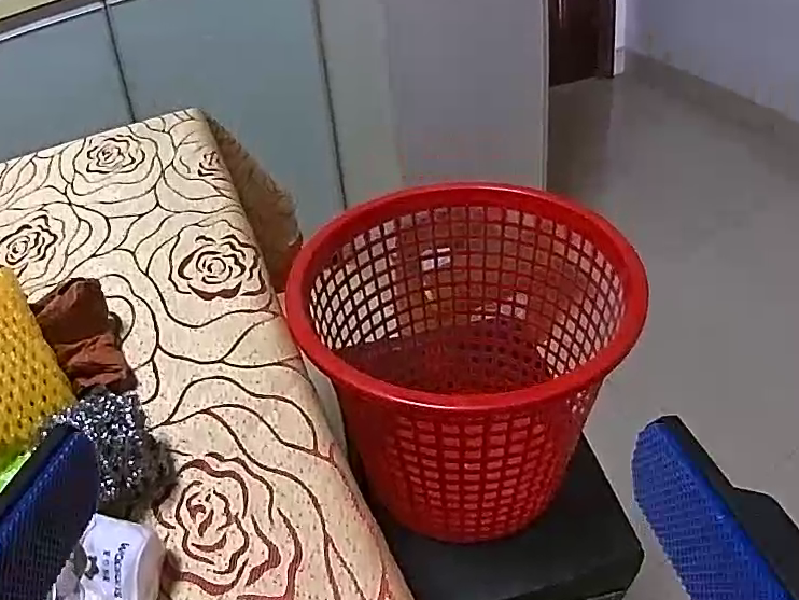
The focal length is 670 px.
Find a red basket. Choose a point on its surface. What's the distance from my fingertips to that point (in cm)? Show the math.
Where the fingertips would meet: at (370, 429), depth ≈ 12.9 cm
Red basket: at (464, 319), depth ≈ 50.3 cm
Forward = object depth - fingertip depth = 50.3 - 12.9 = 37.4 cm
Right of the fingertips ≈ 7.5 cm
Down from the fingertips ≈ 1.9 cm
Distance = sqrt(forward^2 + right^2 + down^2) = sqrt(37.4^2 + 7.5^2 + 1.9^2) = 38.2 cm
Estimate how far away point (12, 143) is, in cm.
105.9
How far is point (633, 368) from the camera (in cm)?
117.5
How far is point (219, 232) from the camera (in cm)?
43.2
